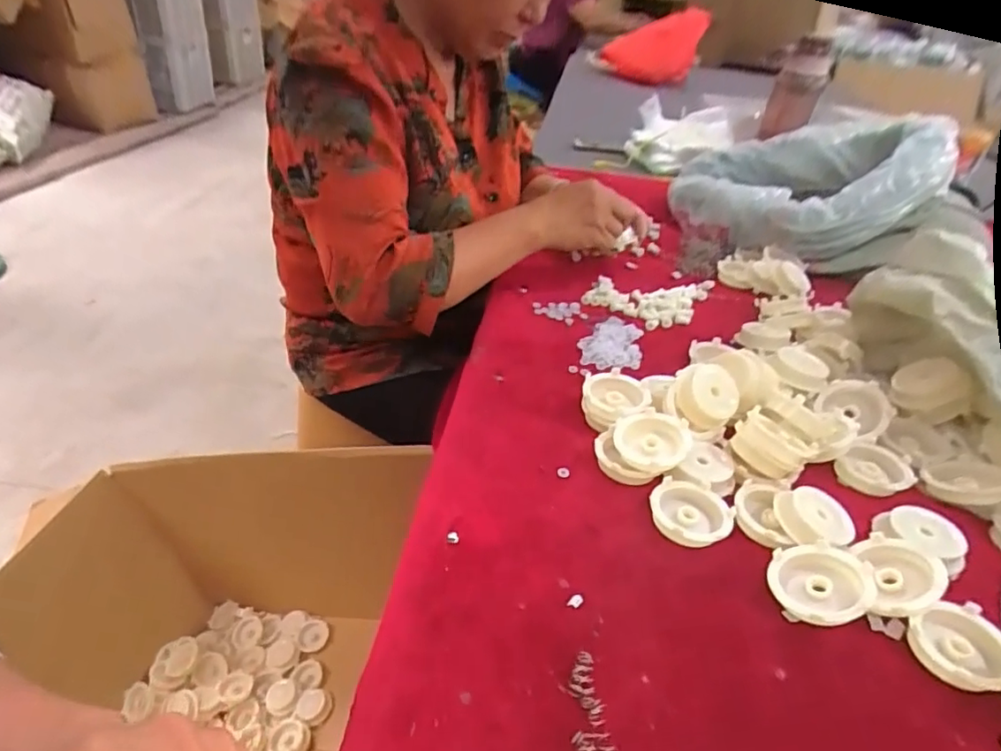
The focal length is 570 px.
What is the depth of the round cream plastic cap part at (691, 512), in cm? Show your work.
Edges: (651, 513), (732, 513)
Real size ≈ 6.1 cm
Size in the image = 732 − 651 = 81 px
Distance = focal length × real size ÷ size in the image = 570 × 6.1 ÷ 81 = 42.9 cm
